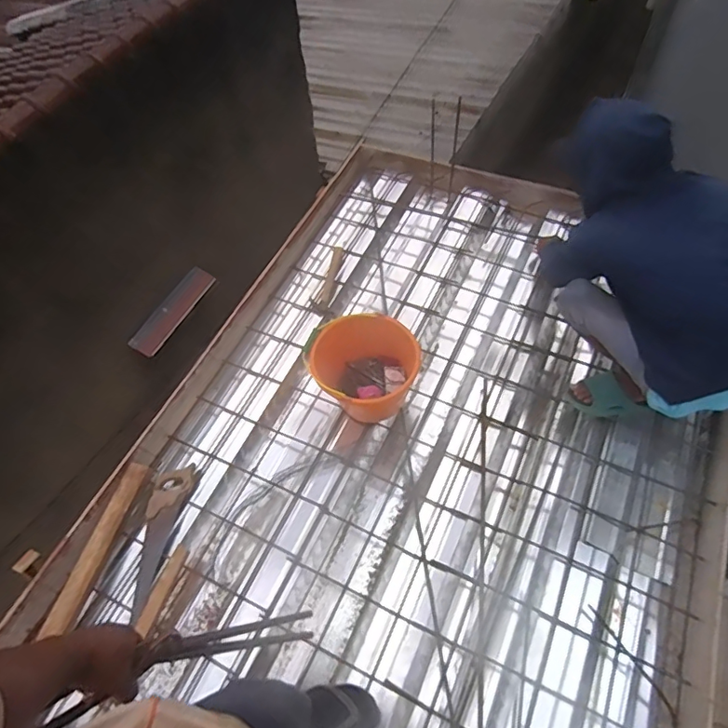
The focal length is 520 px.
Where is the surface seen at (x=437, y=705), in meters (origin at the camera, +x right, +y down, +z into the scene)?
(0.166, 0.777, 1.185)

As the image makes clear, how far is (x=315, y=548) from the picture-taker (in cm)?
138.9

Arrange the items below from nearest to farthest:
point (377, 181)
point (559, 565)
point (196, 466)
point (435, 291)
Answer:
point (559, 565)
point (196, 466)
point (435, 291)
point (377, 181)

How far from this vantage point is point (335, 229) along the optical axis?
78.99 inches

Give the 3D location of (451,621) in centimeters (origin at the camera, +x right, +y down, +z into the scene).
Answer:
(21.4, 63.4, 128.2)

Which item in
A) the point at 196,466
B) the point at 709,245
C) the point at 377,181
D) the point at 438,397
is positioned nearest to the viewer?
the point at 709,245

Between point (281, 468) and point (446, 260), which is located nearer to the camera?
point (281, 468)

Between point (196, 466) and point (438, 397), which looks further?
point (438, 397)

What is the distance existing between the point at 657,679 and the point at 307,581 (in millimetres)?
847

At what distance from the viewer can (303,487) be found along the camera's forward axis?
1.46 metres

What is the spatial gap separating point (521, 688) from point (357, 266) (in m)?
1.33

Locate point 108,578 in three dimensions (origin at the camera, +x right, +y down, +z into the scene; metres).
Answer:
(-0.660, 0.554, 1.344)

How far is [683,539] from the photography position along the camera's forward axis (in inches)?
52.31

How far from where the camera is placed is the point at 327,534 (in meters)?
1.41

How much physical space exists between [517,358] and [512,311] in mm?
185

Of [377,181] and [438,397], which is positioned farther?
[377,181]

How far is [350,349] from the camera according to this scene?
4.990 feet

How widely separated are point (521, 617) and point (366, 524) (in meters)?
0.44

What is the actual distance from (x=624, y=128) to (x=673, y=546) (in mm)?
1024

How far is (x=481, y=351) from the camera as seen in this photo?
1.67 m

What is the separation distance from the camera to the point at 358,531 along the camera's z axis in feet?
4.61

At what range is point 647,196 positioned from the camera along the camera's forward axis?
1194 mm

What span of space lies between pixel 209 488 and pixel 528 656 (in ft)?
3.02
